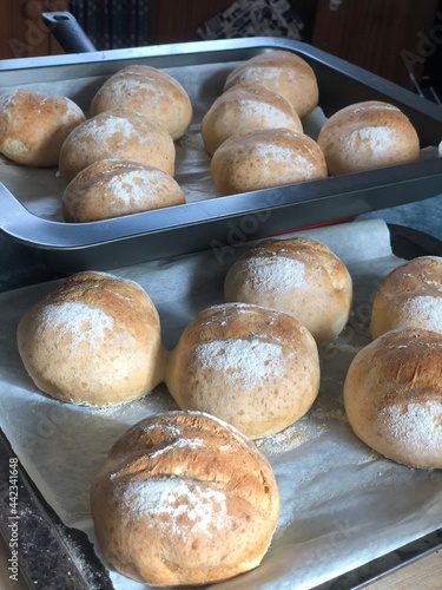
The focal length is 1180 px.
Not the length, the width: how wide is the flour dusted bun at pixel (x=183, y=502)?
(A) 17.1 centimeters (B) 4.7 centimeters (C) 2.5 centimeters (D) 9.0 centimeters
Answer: (D)
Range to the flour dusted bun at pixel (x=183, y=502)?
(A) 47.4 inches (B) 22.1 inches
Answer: (B)
